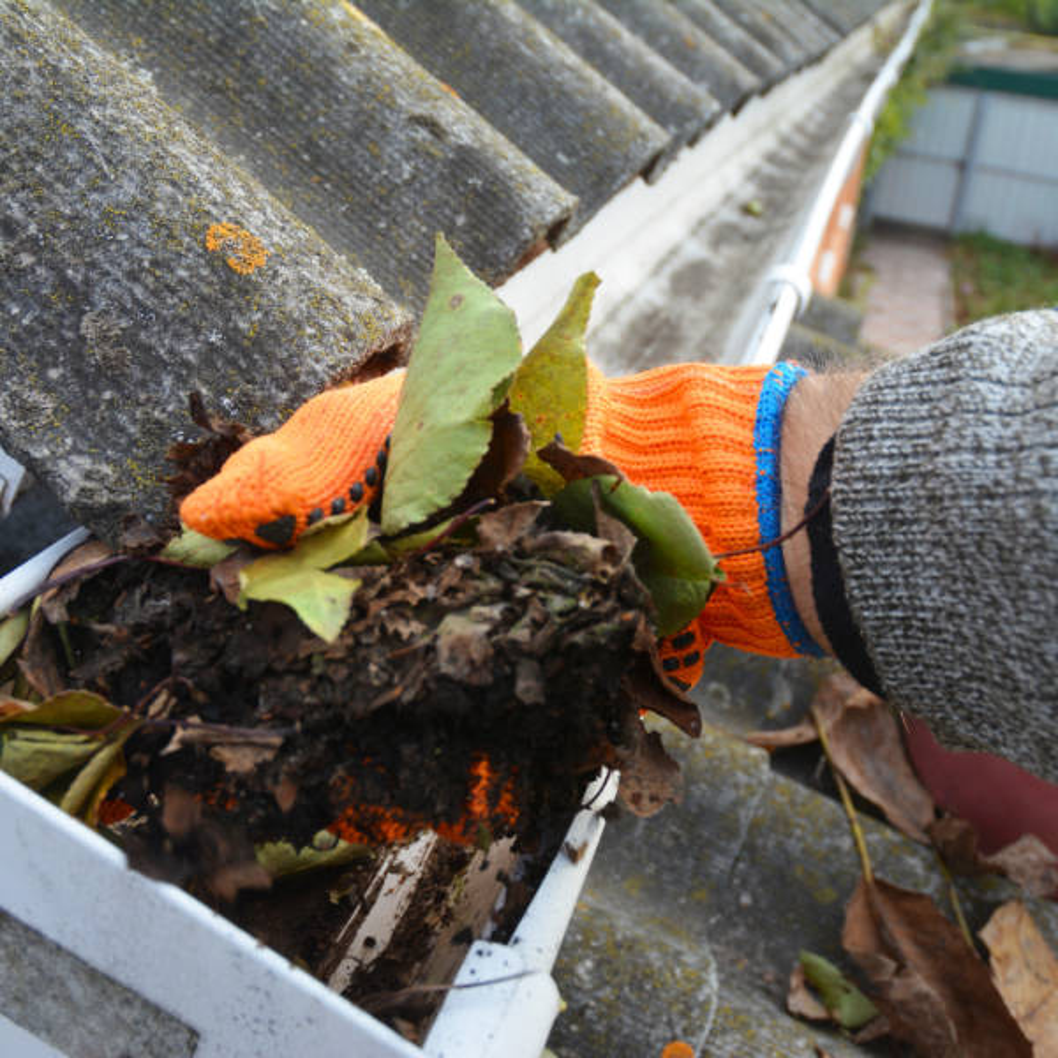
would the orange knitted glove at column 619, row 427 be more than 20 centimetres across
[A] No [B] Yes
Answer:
[A] No
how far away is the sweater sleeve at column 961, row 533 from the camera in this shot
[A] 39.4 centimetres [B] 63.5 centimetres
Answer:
[A] 39.4 centimetres
